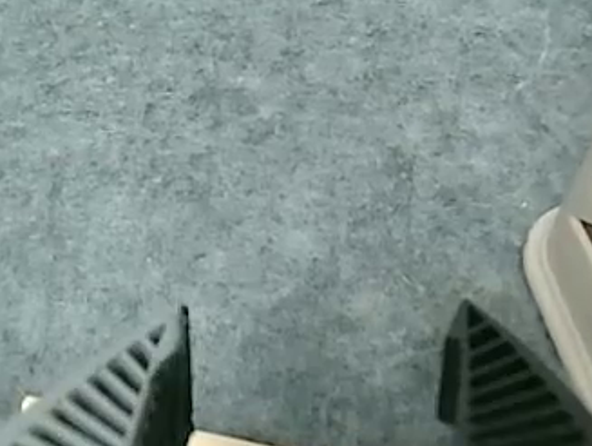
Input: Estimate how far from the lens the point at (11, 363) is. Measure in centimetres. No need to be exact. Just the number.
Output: 18
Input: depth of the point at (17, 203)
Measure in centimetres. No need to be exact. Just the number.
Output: 19
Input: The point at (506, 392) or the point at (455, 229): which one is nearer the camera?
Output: point at (506, 392)
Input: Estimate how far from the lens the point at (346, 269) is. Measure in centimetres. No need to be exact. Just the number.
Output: 20
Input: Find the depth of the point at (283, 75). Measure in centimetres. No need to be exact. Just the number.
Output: 21
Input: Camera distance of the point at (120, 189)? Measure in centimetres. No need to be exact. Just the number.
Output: 20
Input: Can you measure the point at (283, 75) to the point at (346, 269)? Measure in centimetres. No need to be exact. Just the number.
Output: 6
